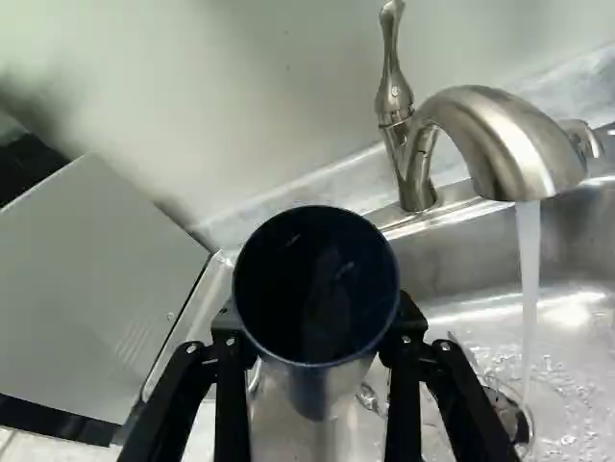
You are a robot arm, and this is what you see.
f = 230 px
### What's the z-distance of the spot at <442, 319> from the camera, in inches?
17.5

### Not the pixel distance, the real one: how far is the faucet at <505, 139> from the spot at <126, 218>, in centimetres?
53.6

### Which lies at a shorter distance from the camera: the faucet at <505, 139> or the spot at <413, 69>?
faucet at <505, 139>

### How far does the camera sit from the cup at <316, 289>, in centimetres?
16.8

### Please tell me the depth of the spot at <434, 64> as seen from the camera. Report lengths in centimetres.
34.1

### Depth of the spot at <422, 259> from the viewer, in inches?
15.6

